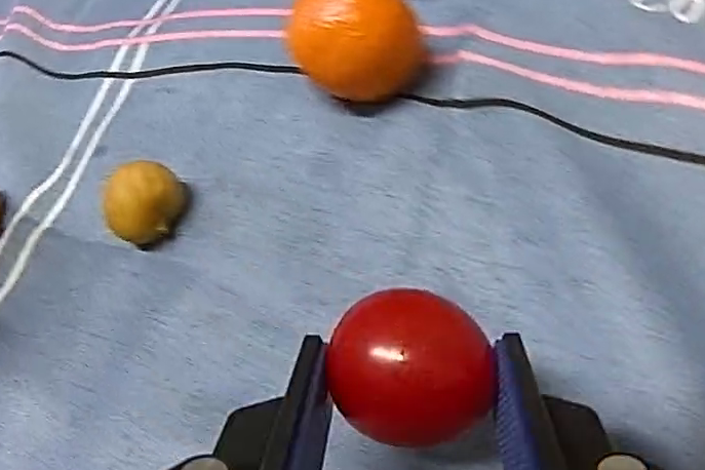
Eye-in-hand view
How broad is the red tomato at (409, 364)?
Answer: 1.2 inches.
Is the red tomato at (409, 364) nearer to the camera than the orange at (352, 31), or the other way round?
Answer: The red tomato.
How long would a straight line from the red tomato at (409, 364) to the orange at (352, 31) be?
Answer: 4.6 inches.
